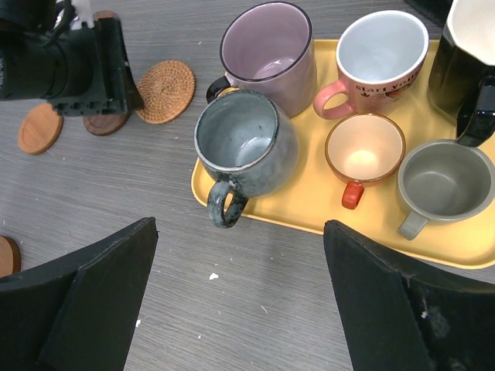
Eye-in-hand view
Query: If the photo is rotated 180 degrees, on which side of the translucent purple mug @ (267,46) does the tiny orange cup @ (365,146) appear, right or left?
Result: Left
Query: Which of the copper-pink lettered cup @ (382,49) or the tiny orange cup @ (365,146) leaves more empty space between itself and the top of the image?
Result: The tiny orange cup
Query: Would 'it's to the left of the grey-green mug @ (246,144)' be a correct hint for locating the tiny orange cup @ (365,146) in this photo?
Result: No
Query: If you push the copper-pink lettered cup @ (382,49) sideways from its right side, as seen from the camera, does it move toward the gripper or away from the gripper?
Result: Toward the gripper
